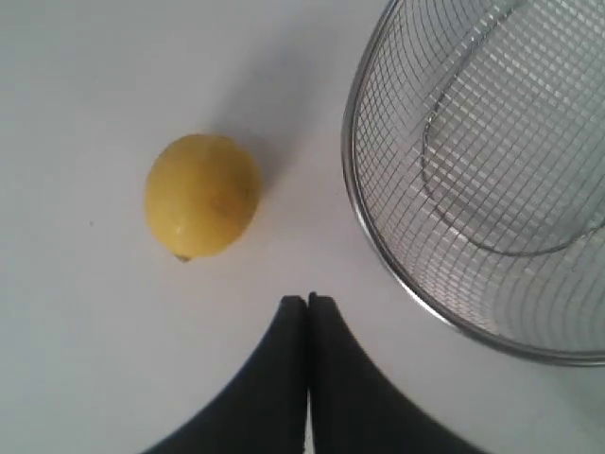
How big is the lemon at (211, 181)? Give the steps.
Real size: about 6.2 cm
Endpoints: (162, 243), (238, 147)
Apparent size = sqrt((238 - 162)^2 + (243 - 147)^2) = 122 px
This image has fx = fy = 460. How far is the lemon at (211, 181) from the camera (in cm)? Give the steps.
Distance from the camera = focal length * real size / apparent size = 460 * 6.2 / 122 = 23.4 cm
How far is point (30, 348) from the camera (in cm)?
27.2
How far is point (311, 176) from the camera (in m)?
0.281
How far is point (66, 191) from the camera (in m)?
0.286
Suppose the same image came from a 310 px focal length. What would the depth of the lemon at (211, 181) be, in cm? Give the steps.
Distance from the camera = focal length * real size / apparent size = 310 * 6.2 / 122 = 15.8 cm
